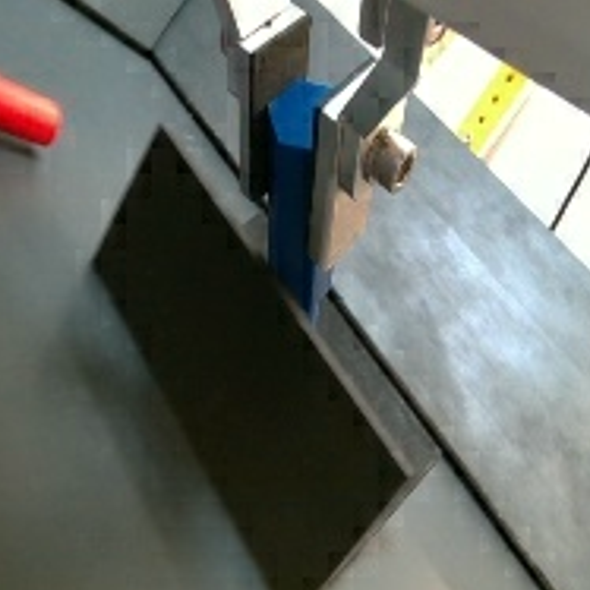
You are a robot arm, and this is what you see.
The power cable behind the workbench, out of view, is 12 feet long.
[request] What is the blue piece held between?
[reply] two metal gripper fingers
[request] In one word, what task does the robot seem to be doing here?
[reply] insertion
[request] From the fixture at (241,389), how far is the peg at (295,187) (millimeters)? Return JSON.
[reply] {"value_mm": 48}
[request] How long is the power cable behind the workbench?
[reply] The power cable is 12 feet long.
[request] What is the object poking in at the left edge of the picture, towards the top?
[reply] a red rounded rod
